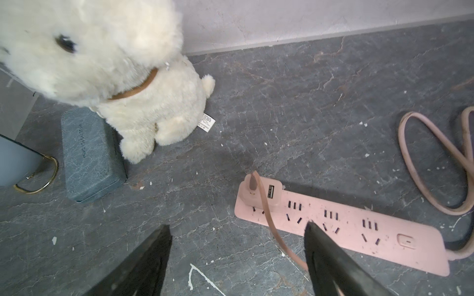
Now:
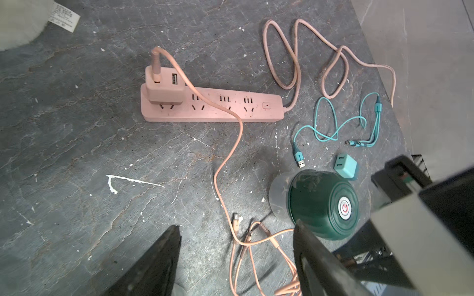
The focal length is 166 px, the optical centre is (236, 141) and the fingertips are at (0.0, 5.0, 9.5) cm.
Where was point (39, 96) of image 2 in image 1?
[174, 177]
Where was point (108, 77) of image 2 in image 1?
[219, 167]
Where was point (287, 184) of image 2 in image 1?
out of view
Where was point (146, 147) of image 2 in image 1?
[230, 246]
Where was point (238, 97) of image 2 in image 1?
[353, 216]
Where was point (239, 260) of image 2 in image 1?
out of view
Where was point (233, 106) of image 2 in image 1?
[343, 229]
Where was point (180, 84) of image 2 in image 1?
[275, 199]
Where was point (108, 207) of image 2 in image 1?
out of view
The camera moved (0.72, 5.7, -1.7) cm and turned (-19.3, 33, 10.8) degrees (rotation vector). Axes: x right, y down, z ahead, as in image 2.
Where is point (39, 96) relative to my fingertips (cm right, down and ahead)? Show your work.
In image 1: (174, 177)
Lens distortion: small, but non-square pixels can throw off triangulation
Estimated depth: about 19.1 cm
Right of the camera: about -22.8 cm
Down from the camera: about -4.8 cm
From the fingertips = (right, down, depth) - fingertips = (-22.8, -4.8, 19.1) - (0.0, 5.0, 9.5) = (-22.8, -9.8, 9.6) cm
Between the fingers? no
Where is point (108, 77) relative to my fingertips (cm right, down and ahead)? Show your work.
In image 1: (219, 167)
Lens distortion: small, but non-square pixels can throw off triangulation
Estimated depth: about 22.3 cm
Right of the camera: about -17.3 cm
Down from the camera: about -8.1 cm
From the fingertips = (right, down, depth) - fingertips = (-17.3, -8.1, 22.3) - (0.0, 5.0, 9.5) = (-17.3, -13.1, 12.8) cm
Between the fingers? no
